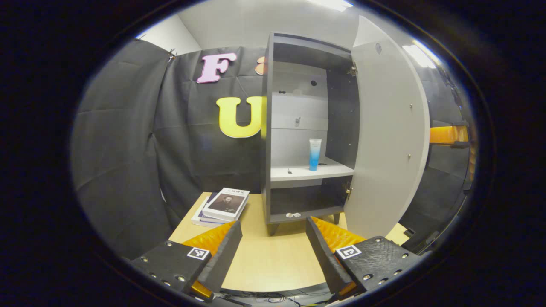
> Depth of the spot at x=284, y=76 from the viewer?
65.6 cm
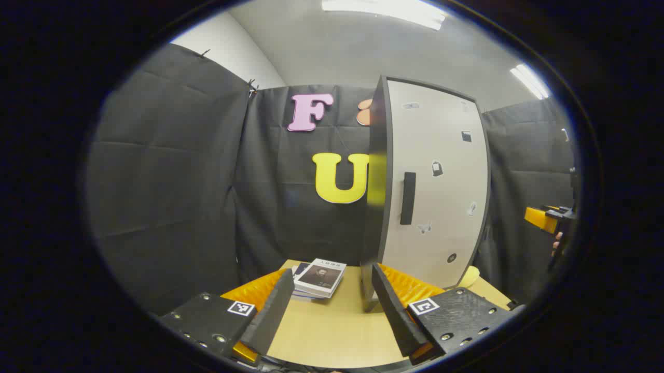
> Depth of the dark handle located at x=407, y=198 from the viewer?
36.4 cm
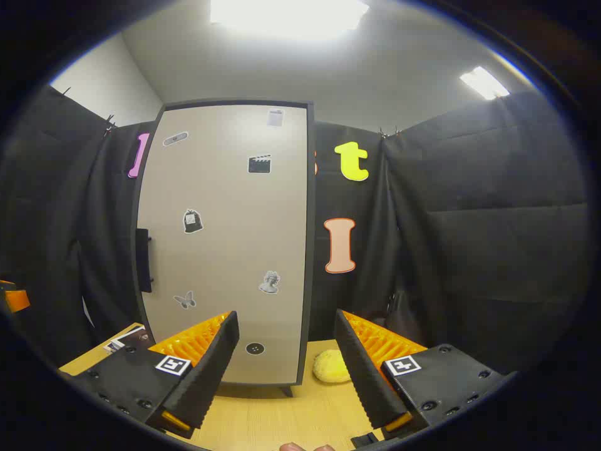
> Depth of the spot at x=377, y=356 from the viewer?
8.0 cm
